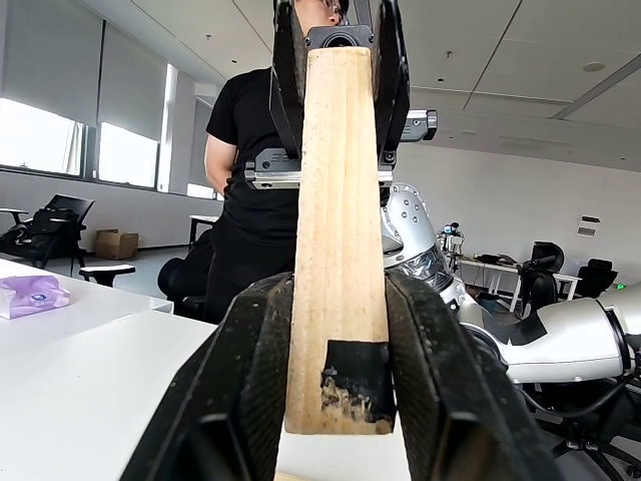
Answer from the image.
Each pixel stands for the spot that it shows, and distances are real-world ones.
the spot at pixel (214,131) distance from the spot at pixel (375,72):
0.919m
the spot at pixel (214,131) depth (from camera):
0.917m
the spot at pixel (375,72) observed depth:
0.134m
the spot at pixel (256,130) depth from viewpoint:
0.866m
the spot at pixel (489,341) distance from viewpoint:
0.261m
